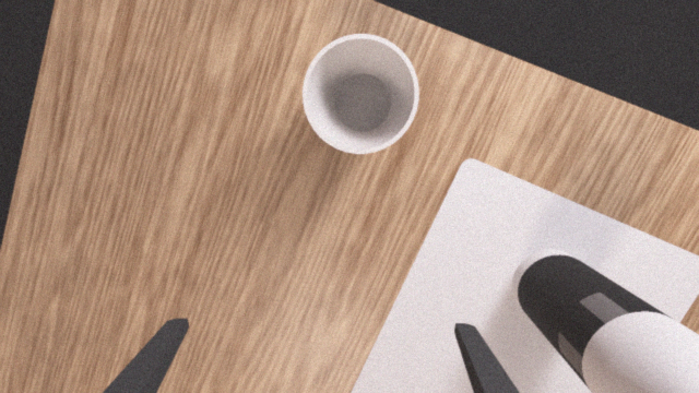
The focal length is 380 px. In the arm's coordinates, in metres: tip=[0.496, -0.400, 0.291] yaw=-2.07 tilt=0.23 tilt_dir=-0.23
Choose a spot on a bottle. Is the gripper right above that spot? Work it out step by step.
Bottle: pixel (605, 328)
Where the gripper would land: (354, 194)
Offset right in the image ≈ 0.164 m
Offset up in the image ≈ -0.058 m
Image right, in the arm's axes = (cos(yaw), sin(yaw)) = (cos(-2.07), sin(-2.07)) = (-0.479, -0.878)
Image up, in the arm's axes = (-sin(yaw), cos(yaw)) = (0.878, -0.479)
Move = offset right × image right + offset up × image up = 0.164 × (-0.479, -0.878) + (-0.058) × (0.878, -0.479) = (-0.129, -0.116) m
New position = tip + move = (0.496, -0.400) + (-0.129, -0.116) = (0.367, -0.516) m
Length of the move = √((-0.129)² + (-0.116)²) = 0.173 m
Lined up (within 0.02 m)? 0.173 ≥ 0.02, so no
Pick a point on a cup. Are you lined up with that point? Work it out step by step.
Cup: pixel (360, 93)
Where the gripper would land: (354, 194)
Offset right in the image ≈ 0.004 m
Offset up in the image ≈ 0.093 m
Image right, in the arm's axes = (cos(yaw), sin(yaw)) = (cos(-2.07), sin(-2.07)) = (-0.479, -0.878)
Image up, in the arm's axes = (-sin(yaw), cos(yaw)) = (0.878, -0.479)
Move = offset right × image right + offset up × image up = 0.004 × (-0.479, -0.878) + 0.093 × (0.878, -0.479) = (0.080, -0.048) m
New position = tip + move = (0.496, -0.400) + (0.080, -0.048) = (0.576, -0.448) m
Length of the move = √(0.080² + (-0.048)²) = 0.093 m
Lined up (within 0.02 m)? 0.093 ≥ 0.02, so no
